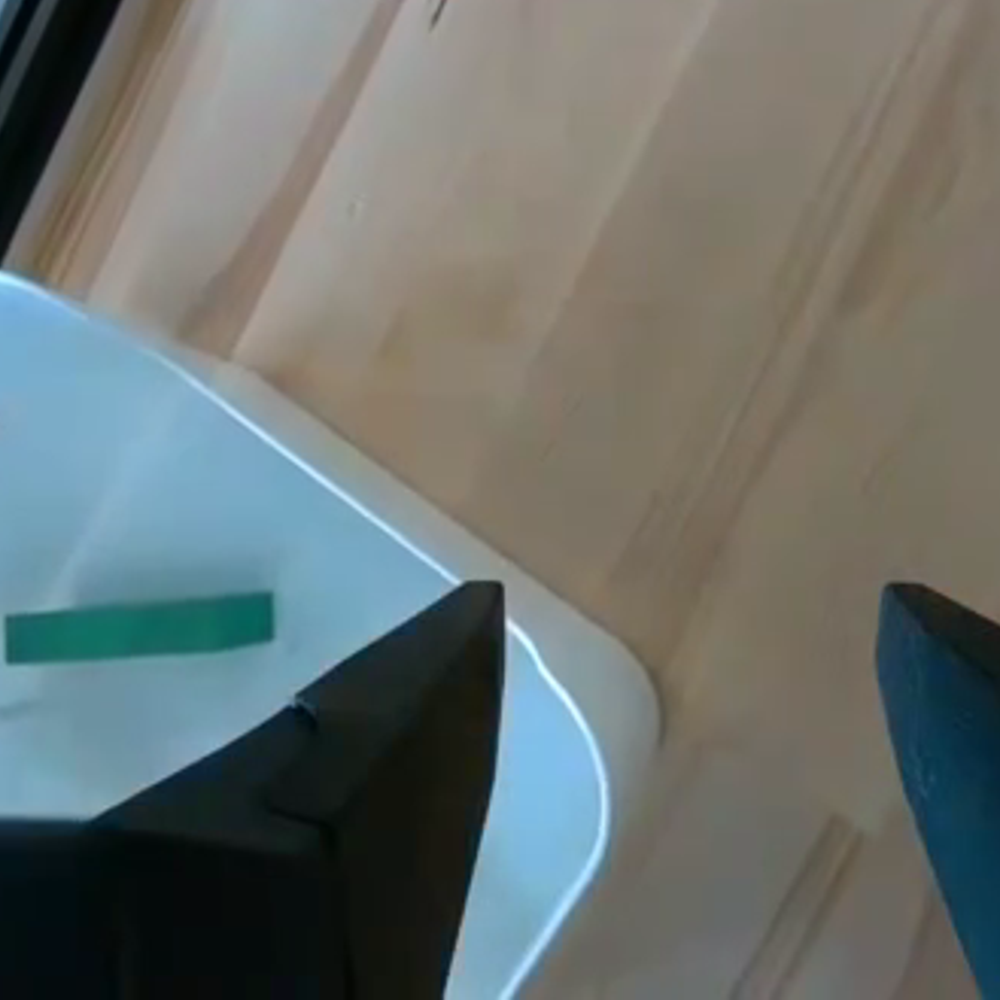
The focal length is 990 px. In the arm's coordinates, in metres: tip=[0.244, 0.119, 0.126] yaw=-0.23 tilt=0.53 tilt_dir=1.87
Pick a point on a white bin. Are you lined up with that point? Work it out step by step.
White bin: pixel (7, 670)
Spot straight below the gripper: (820, 592)
Error right in the image ~ -0.229 m
Error up in the image ~ -0.024 m
Image right, in the arm's axes = (cos(yaw), sin(yaw)) = (cos(-0.23), sin(-0.23)) = (0.974, -0.228)
Image up, in the arm's axes = (-sin(yaw), cos(yaw)) = (0.228, 0.974)
Move = error right * image right + error up * image up = -0.229 * (0.974, -0.228) + (-0.024) * (0.228, 0.974) = (-0.229, 0.029) m
New position = tip + move = (0.244, 0.119) + (-0.229, 0.029) = (0.015, 0.148) m
Length of the move = sqrt((-0.229)**2 + 0.029**2) = 0.231 m
Lined up (within 0.02 m)? 0.231 >= 0.02, so no
